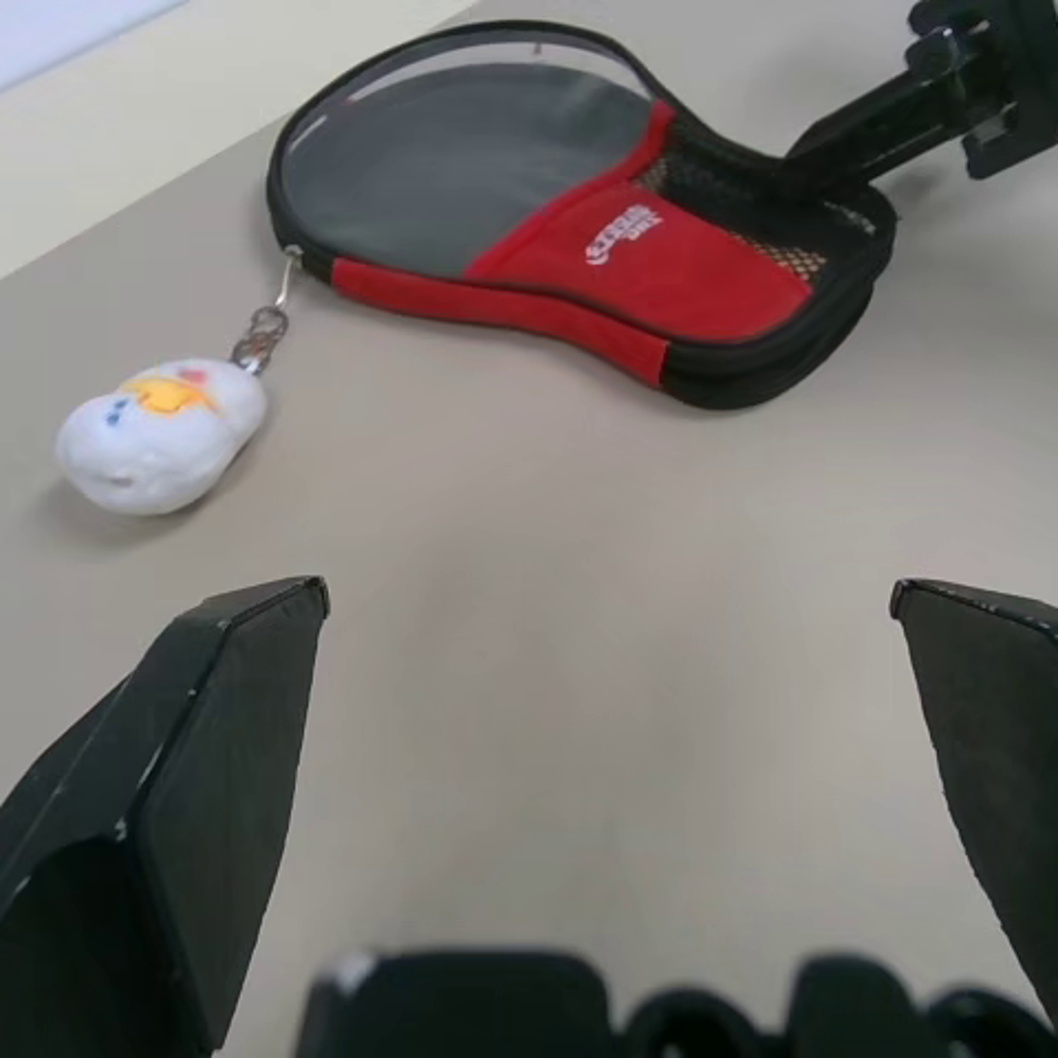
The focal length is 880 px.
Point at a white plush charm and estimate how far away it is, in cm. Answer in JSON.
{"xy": [142, 450], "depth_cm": 27.2}
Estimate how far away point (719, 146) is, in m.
0.344
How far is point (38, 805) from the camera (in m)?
0.061
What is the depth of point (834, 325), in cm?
29.0
